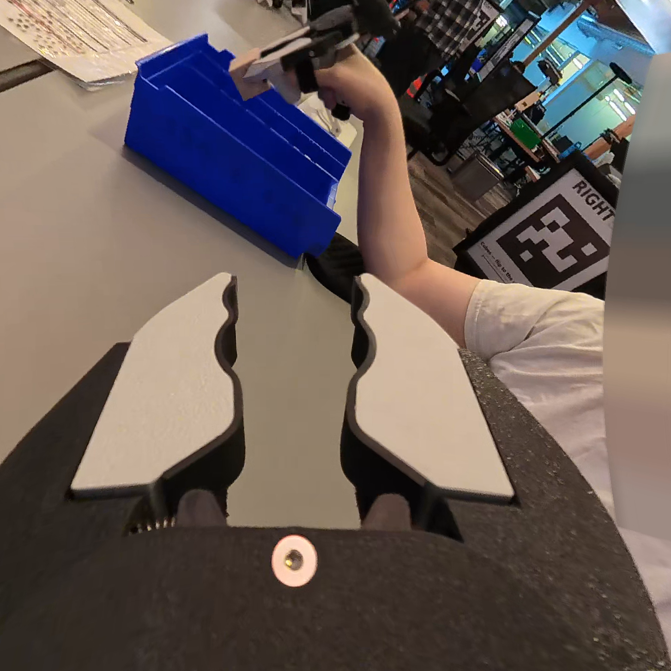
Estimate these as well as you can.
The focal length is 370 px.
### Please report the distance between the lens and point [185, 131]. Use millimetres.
about 388 mm

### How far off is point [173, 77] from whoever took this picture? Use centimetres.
about 45.4 cm

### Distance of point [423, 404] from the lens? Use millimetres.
about 82 mm

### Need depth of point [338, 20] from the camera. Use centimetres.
about 39.0 cm

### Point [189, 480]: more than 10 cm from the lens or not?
no

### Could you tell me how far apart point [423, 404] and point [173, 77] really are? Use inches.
about 22.6 in

